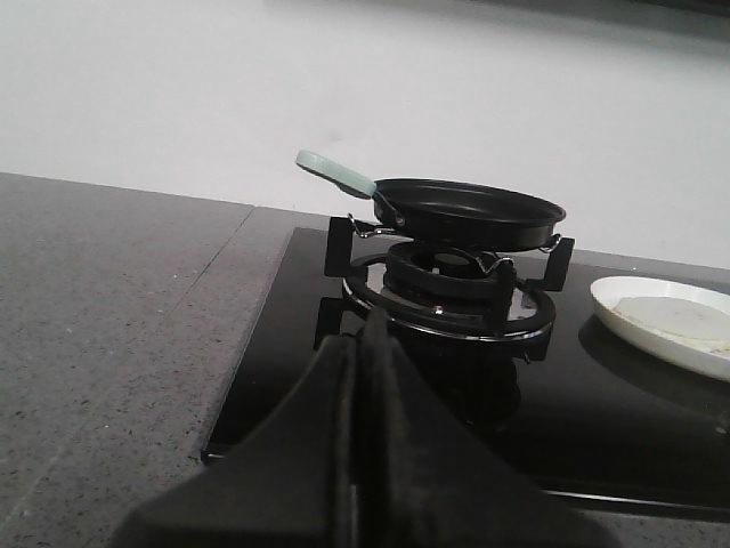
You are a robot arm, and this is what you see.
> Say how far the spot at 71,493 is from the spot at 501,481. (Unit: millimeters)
217
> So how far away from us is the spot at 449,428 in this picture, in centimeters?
8.2
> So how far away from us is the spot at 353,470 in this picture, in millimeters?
89
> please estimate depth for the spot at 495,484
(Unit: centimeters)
6.6
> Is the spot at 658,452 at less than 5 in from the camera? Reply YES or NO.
NO
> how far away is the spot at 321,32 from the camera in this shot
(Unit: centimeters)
66.7
